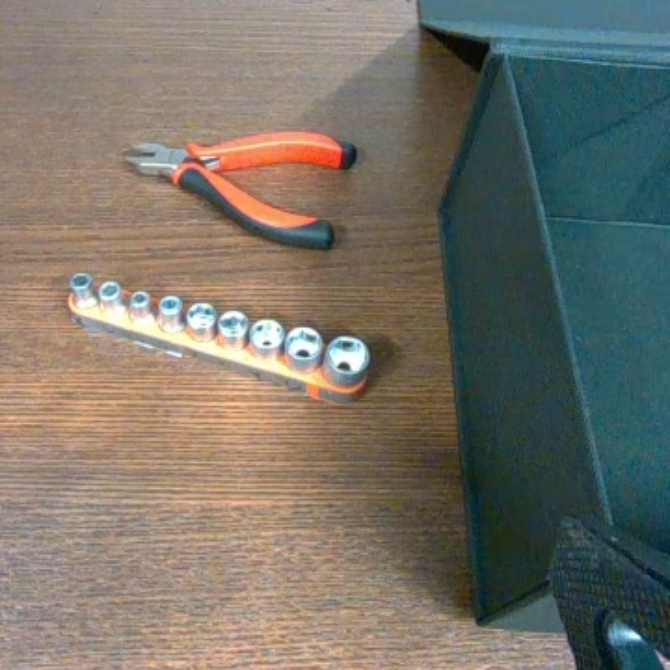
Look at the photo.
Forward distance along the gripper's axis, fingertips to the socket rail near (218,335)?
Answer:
The fingertips would draw even with the socket rail near (218,335) after a forward move of 5.4 inches.
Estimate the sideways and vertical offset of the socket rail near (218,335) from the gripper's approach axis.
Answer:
The alignment correction needed for the socket rail near (218,335) in the end effector's frame is 0.8 inches left and 1.2 inches down.
